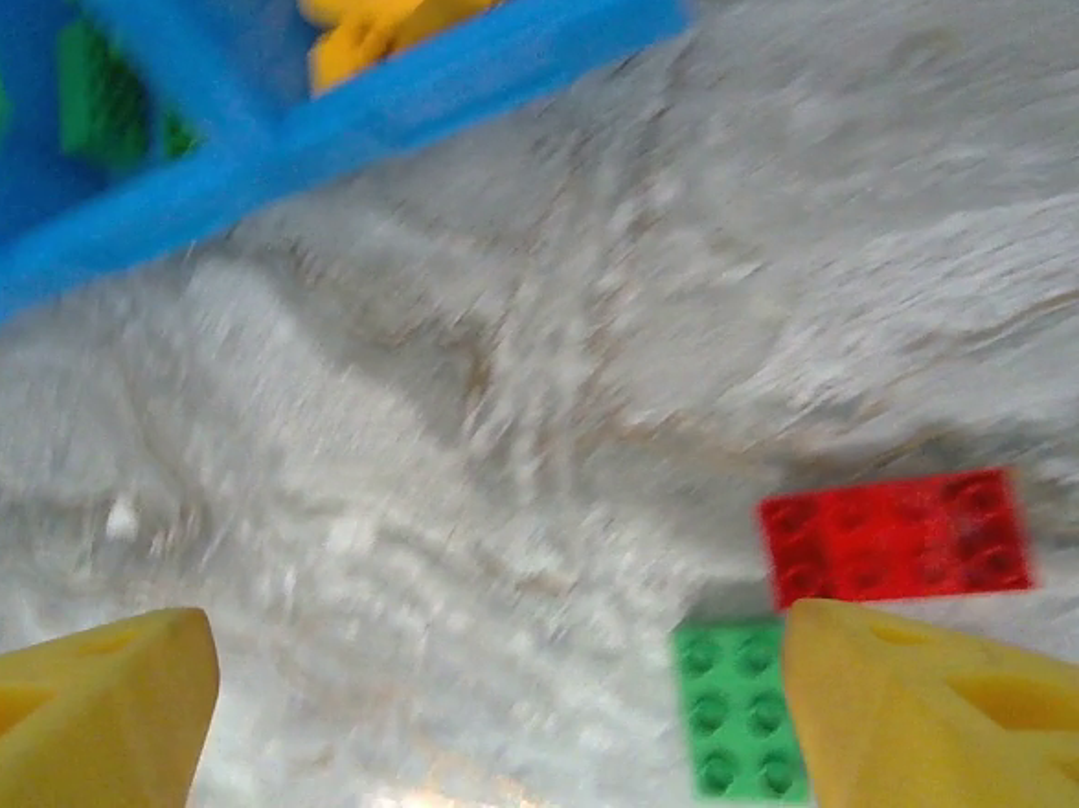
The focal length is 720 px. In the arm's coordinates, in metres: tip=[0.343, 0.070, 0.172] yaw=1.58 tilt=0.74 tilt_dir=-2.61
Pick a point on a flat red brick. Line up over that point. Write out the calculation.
Flat red brick: pixel (894, 535)
Spot straight below the gripper: (699, 551)
Error right in the image ≈ 0.055 m
Error up in the image ≈ 0.006 m
Image right, in the arm's axes = (cos(yaw), sin(yaw)) = (cos(1.58), sin(1.58)) = (-0.009, 1.000)
Image up, in the arm's axes = (-sin(yaw), cos(yaw)) = (-1.000, -0.009)
Move = error right × image right + error up × image up = 0.055 × (-0.009, 1.000) + 0.006 × (-1.000, -0.009) = (-0.006, 0.055) m
Goal = tip + move = (0.343, 0.070) + (-0.006, 0.055) = (0.337, 0.125) m
Length of the move = √((-0.006)² + 0.055²) = 0.055 m
Lined up before the move (within 0.02 m)? 0.055 ≥ 0.02, so no
